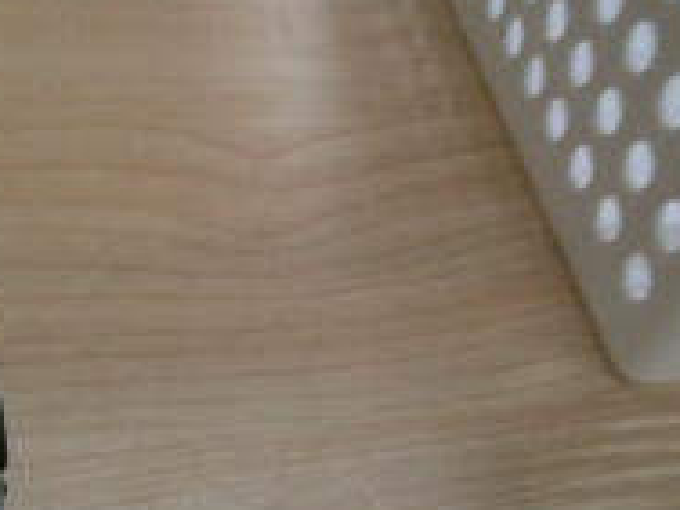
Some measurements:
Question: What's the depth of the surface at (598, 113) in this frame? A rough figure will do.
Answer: 16 cm.

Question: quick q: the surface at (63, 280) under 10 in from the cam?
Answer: Yes.

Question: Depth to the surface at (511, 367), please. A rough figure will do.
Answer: 16 cm.

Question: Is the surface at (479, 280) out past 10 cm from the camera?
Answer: Yes.

